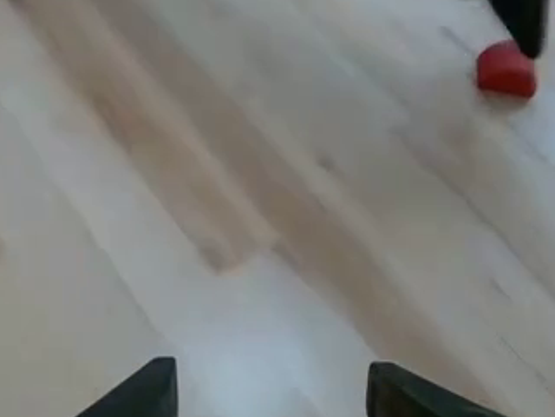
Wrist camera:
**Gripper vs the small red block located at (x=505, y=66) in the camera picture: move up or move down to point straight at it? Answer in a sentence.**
The answer is up.

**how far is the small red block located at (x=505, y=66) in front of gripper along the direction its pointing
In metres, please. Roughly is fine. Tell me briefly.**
Around 0.31 m forward.

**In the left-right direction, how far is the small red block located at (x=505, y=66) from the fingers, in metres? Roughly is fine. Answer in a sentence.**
That's 0.18 m to the right.

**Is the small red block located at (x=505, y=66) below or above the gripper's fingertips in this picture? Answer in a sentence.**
The small red block located at (x=505, y=66) appears above the gripper's fingertips in the picture.

